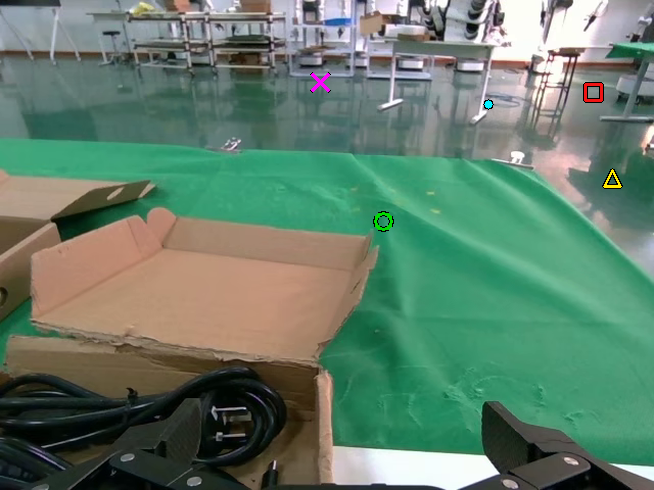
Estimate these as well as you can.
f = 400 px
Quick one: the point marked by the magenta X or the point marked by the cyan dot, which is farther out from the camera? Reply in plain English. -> My answer is the point marked by the magenta X.
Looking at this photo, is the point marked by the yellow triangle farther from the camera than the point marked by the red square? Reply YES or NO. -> NO
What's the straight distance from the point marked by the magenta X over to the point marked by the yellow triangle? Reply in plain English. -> My estimate is 303 centimetres.
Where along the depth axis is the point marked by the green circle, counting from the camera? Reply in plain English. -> Roughly 52 centimetres from the viewpoint.
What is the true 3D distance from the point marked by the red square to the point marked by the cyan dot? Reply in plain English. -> Roughly 121 centimetres.
